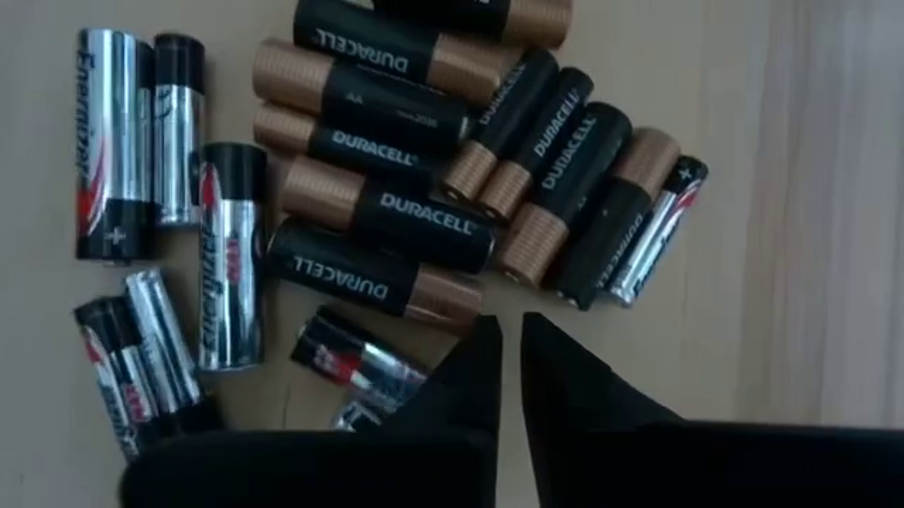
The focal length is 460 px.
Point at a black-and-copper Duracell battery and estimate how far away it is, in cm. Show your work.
Position in the image: (390, 219)
Edges: (284, 181), (491, 253)
Span in the image = √((491 - 284)² + (253 - 181)²) = 219 px
Physical span ≈ 5.0 cm
Depth = focal length · physical span / span in the image = 460 · 5.0 / 219 = 10.5 cm
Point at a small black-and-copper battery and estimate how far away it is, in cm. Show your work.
Position in the image: (591, 260)
Edges: (568, 299), (665, 134)
Span in the image = √((665 - 568)² + (299 - 134)²) = 191 px
Physical span ≈ 4.9 cm
Depth = focal length · physical span / span in the image = 460 · 4.9 / 191 = 11.8 cm
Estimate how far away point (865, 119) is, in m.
0.14
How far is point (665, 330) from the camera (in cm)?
12.5
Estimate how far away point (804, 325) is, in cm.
13.1
